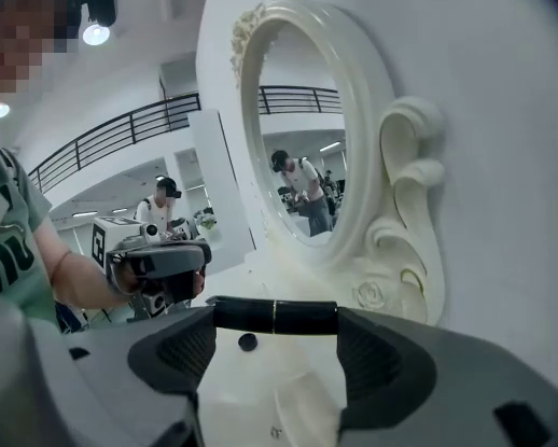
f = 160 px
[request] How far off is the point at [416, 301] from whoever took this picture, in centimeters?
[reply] 15.2
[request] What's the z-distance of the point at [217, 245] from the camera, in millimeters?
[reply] 1434
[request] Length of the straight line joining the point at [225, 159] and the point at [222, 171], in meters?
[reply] 0.101
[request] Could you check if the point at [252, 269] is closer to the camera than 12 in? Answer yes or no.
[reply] No
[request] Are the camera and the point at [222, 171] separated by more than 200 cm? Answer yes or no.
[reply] No
